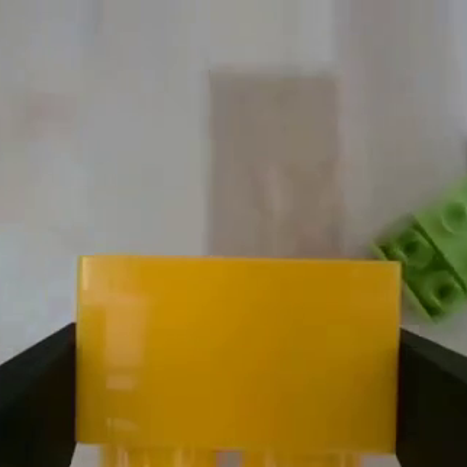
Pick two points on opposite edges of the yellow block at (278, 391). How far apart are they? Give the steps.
Real size: about 6.2 cm
Edge pixels: (78, 387), (397, 394)
Size in the image = sqrt((397 - 78)^2 + (394 - 387)^2) = 319 px
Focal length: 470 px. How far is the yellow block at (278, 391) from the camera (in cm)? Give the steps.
Depth = focal length * real size / size in the image = 470 * 6.2 / 319 = 9.1 cm
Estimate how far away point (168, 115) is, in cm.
17.0
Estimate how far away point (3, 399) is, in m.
0.068
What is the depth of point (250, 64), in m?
0.170
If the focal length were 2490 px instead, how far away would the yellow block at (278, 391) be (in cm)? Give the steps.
Depth = focal length * real size / size in the image = 2490 * 6.2 / 319 = 48.4 cm
